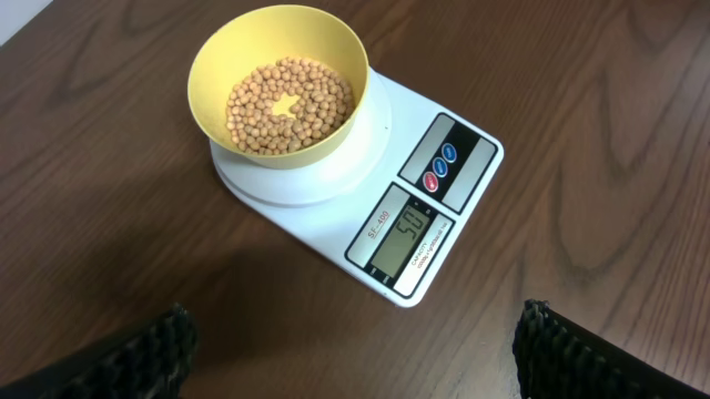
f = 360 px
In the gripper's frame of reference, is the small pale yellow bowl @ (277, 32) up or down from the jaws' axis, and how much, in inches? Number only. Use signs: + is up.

2.6

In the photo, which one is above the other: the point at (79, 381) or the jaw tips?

the jaw tips

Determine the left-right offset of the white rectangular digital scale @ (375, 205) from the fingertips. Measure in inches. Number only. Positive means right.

0.5

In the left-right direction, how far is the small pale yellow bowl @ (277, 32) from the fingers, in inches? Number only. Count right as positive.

-2.3

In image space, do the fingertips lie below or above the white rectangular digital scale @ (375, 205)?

below

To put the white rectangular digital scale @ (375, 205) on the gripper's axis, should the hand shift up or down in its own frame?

down

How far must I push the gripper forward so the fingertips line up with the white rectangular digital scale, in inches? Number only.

6.5

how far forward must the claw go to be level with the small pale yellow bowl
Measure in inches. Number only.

8.7

